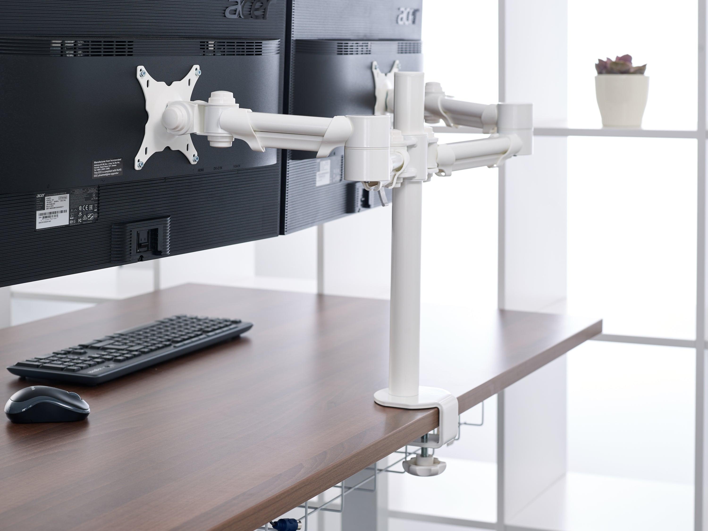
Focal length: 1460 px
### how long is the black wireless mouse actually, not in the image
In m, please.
0.10

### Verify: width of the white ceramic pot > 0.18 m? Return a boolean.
False

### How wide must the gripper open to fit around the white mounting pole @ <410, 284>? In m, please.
0.04

